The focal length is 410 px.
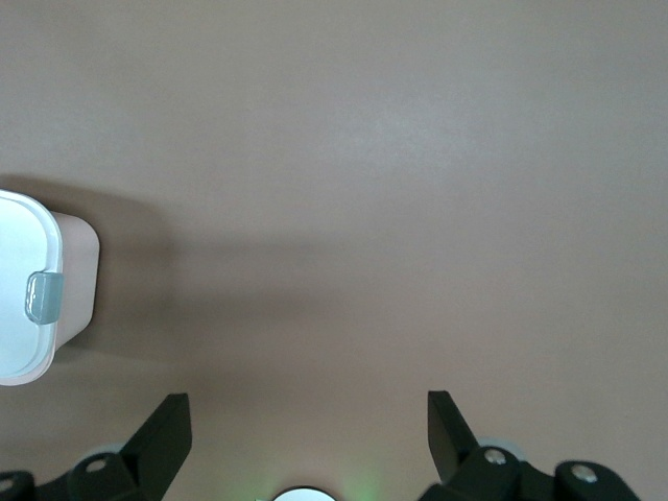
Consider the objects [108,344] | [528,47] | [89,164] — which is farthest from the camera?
[108,344]

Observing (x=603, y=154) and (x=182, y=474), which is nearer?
(x=603, y=154)

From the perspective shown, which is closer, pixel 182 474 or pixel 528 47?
pixel 528 47

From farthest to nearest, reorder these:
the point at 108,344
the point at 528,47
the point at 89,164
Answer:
the point at 108,344
the point at 89,164
the point at 528,47

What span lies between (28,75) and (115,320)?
0.394 m

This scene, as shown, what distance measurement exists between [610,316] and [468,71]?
45.1 centimetres

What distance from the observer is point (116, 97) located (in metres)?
0.601

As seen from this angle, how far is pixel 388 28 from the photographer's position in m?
0.578

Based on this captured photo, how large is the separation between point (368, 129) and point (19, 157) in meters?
0.539

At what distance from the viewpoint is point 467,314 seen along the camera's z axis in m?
0.654

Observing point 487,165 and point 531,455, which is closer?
point 487,165

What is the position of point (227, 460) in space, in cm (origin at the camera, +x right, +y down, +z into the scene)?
(-19.3, 36.9, 70.8)

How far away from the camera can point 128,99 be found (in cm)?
60.1

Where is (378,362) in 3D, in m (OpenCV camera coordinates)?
(0.070, 0.184, 0.671)

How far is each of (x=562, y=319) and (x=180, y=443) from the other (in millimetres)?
665

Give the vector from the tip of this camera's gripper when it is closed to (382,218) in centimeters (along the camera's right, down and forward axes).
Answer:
(8.2, -11.2, 46.4)

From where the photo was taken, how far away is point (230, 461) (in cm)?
70.9

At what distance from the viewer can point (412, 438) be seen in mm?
696

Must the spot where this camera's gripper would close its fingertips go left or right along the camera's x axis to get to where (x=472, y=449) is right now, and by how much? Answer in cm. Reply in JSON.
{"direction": "right", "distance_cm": 4.9}

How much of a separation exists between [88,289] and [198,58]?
1.266 ft

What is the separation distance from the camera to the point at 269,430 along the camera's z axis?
0.696 m

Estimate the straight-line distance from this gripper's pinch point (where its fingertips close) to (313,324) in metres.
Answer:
0.501

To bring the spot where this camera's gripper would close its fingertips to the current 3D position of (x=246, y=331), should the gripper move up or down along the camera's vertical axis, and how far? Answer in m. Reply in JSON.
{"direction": "down", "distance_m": 0.071}

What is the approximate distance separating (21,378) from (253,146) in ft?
1.454

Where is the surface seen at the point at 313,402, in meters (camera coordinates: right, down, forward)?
(-0.039, 0.256, 0.686)

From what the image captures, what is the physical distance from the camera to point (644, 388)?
26.37 inches

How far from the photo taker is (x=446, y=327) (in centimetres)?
65.9
